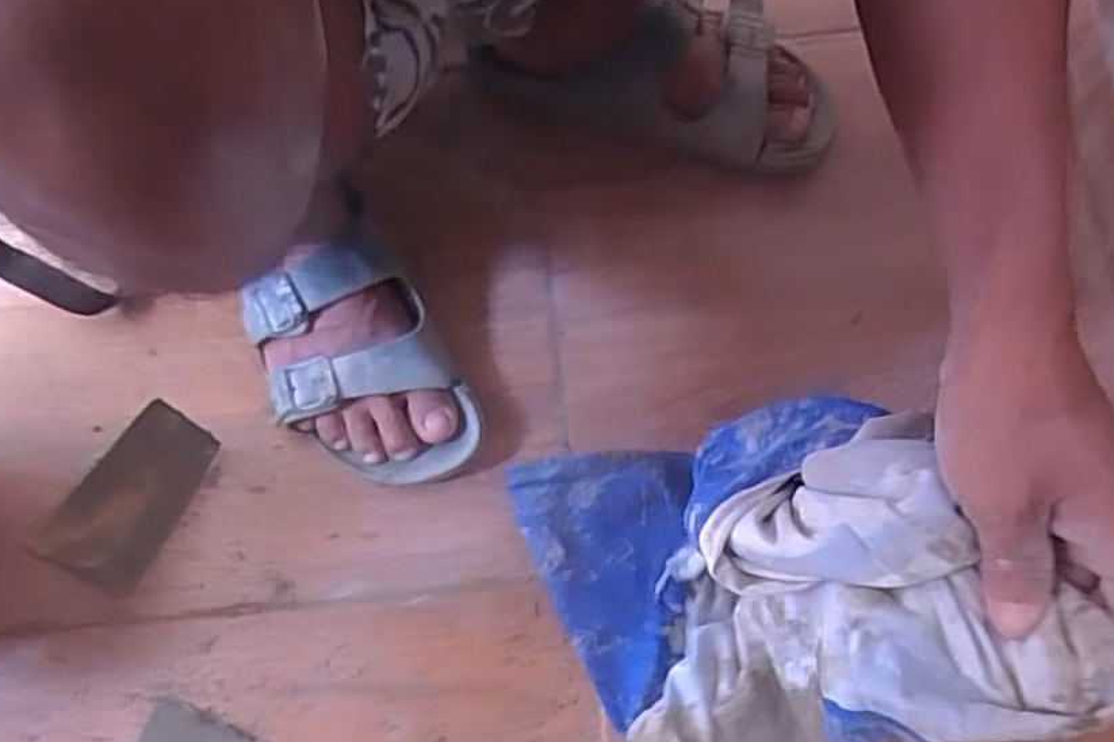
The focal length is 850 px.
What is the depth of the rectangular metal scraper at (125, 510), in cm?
50.3
